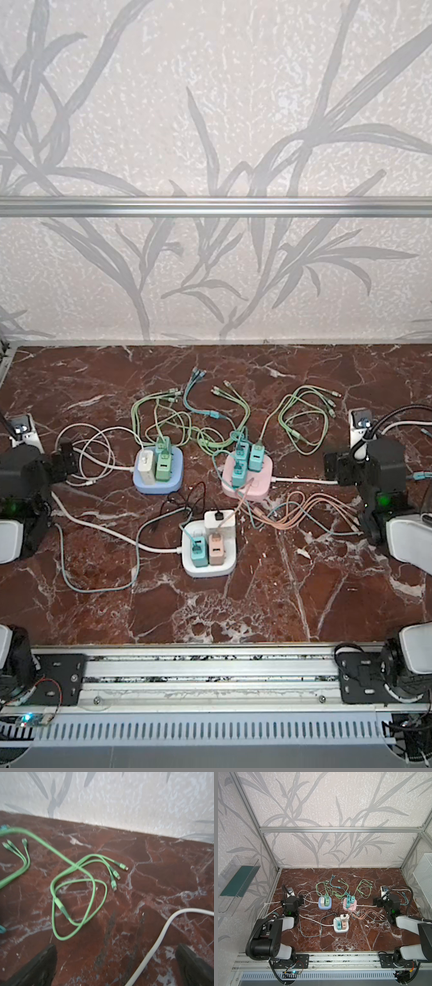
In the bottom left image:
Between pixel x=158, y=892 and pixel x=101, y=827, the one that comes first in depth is pixel x=158, y=892.
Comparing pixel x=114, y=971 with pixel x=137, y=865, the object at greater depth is pixel x=137, y=865.
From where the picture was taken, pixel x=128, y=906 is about 23 centimeters away.
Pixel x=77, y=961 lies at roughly 17 centimeters from the camera.
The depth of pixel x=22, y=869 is 27 centimeters.
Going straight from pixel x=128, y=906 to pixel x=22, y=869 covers 23 centimeters.
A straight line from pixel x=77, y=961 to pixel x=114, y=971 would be 5 centimeters long.
